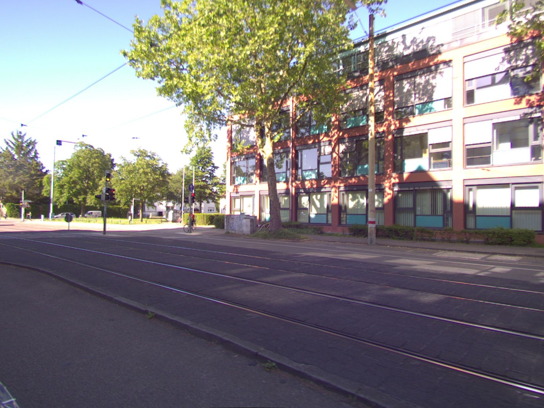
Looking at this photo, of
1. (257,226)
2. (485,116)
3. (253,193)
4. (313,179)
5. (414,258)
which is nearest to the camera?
(414,258)

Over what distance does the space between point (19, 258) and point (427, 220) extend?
63.4 feet

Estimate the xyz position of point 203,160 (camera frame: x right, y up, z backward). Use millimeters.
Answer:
(-9643, 5832, -46880)

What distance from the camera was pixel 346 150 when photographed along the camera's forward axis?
2330 cm

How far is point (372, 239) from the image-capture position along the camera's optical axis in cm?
1736

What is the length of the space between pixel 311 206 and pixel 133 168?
2333 centimetres

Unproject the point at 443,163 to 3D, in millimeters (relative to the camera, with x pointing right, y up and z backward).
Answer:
(9648, 2225, -19785)

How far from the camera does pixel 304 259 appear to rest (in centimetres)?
1043

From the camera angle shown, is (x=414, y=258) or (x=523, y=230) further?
(x=523, y=230)

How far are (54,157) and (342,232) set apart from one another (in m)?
49.9

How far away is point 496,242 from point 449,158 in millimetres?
5754

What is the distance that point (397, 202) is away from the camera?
21098mm

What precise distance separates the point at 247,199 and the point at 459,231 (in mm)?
16813

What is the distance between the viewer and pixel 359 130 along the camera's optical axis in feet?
74.0

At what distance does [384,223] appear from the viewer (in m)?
21.2

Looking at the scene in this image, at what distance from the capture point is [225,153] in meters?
31.3

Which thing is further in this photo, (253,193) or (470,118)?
(253,193)

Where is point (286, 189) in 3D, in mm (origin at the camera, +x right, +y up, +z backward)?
(1115, 1130, -26491)

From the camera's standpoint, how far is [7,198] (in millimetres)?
62490

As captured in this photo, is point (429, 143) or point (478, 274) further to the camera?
point (429, 143)

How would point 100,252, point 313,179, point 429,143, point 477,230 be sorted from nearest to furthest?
point 100,252 → point 477,230 → point 429,143 → point 313,179

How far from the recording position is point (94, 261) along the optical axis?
9.44 m

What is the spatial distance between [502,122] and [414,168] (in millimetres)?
4637
